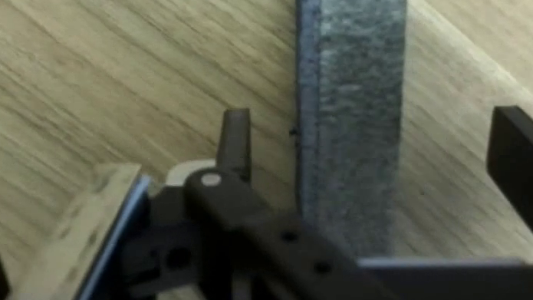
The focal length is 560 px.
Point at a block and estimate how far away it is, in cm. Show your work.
Location: (357, 86)
Edge pixels: (297, 96), (402, 100)
Size in pixels = √((402 - 297)² + (100 - 96)²) = 105 px
Real size ≈ 3.2 cm
Depth = focal length · real size / size in pixels = 560 · 3.2 / 105 = 17.1 cm
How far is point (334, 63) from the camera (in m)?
0.17
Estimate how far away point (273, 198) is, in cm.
22.3
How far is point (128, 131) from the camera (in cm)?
21.8
